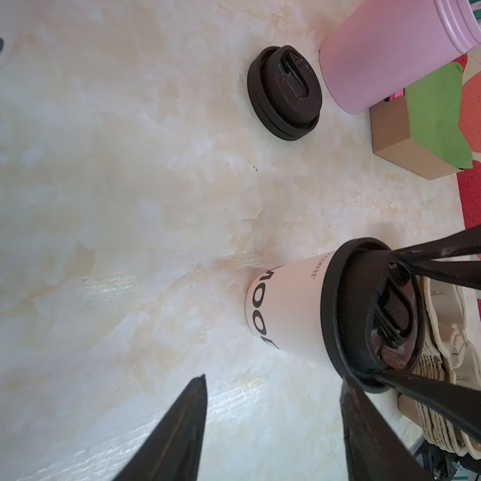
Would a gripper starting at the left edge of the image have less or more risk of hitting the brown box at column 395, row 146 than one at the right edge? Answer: less
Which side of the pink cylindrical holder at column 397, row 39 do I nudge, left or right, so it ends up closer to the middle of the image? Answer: right
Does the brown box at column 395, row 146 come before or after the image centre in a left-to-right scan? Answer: after
